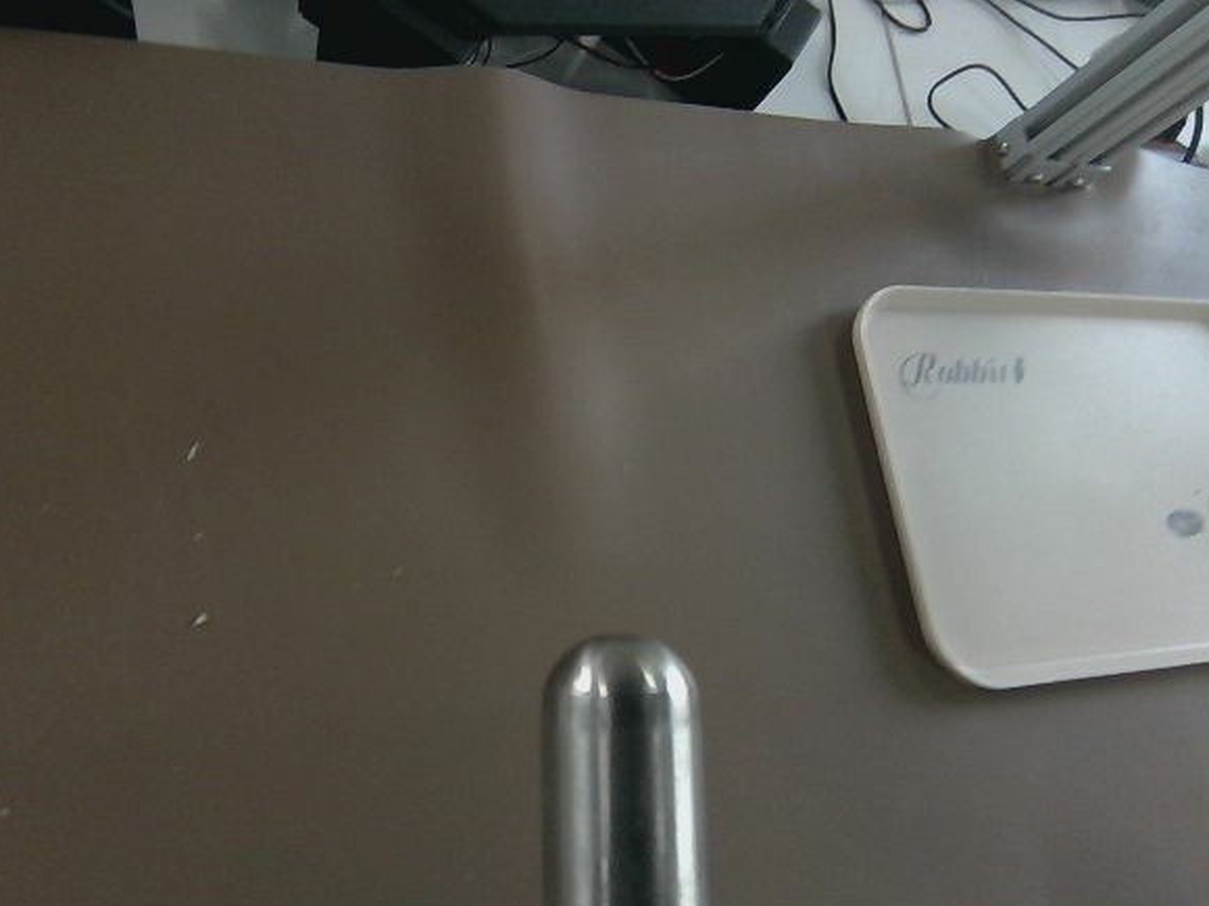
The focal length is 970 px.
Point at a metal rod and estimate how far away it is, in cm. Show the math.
Location: (624, 836)
Opposite edges: (545, 801), (701, 801)
Size in pixels = 701 − 545 = 156 px
True size ≈ 2.1 cm
Distance = focal length × true size ÷ size in pixels = 970 × 2.1 ÷ 156 = 13.1 cm
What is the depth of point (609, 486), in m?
0.426
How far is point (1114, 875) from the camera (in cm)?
44.8
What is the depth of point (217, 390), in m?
0.385
